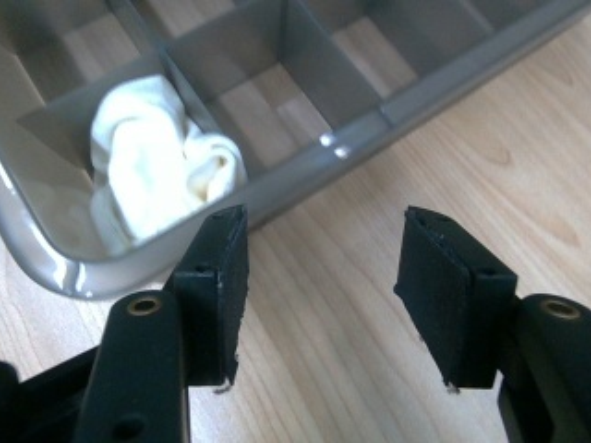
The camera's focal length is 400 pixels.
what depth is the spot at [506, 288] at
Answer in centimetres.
Close to 7.2 centimetres.
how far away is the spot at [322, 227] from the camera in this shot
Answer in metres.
I'd estimate 0.189 metres.
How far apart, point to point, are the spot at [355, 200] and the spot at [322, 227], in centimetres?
Straight line: 2.2 centimetres.
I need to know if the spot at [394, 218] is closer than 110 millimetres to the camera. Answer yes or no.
No
